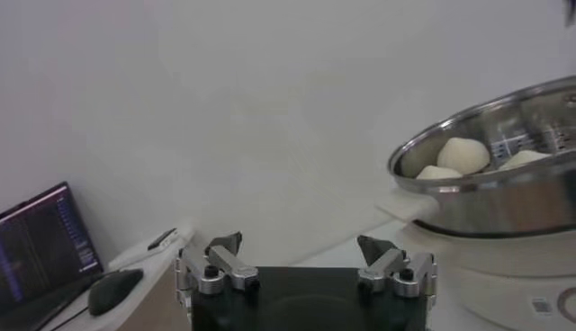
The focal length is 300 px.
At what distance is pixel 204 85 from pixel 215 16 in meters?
0.153

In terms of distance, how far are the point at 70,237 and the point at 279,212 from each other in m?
0.531

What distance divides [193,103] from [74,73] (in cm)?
29.2

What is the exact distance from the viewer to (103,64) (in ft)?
2.249

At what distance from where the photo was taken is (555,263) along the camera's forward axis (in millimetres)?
294

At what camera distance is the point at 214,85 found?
0.684m

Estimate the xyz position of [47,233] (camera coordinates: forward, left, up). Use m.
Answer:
(0.742, 0.613, -0.169)

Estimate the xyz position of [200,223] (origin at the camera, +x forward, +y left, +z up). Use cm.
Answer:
(75.3, 22.7, -14.4)

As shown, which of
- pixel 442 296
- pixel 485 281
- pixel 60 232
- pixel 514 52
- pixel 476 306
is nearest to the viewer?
pixel 485 281

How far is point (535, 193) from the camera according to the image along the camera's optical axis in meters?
0.275

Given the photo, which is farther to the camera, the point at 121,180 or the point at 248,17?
the point at 121,180

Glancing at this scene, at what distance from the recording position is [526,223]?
0.287m

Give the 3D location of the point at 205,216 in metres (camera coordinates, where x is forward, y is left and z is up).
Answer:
(0.749, 0.212, -0.125)

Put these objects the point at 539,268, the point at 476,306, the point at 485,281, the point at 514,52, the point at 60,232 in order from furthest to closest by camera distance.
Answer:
the point at 60,232 > the point at 514,52 > the point at 476,306 > the point at 485,281 > the point at 539,268

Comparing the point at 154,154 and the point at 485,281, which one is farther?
the point at 154,154

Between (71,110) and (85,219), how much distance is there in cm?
28.1

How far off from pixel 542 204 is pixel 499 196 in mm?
34

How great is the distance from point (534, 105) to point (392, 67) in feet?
0.938

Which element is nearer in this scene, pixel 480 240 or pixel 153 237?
pixel 480 240

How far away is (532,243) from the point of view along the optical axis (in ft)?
0.961

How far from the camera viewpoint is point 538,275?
1.008 ft

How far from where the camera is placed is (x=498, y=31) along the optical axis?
24.62 inches

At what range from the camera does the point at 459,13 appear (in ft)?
2.044
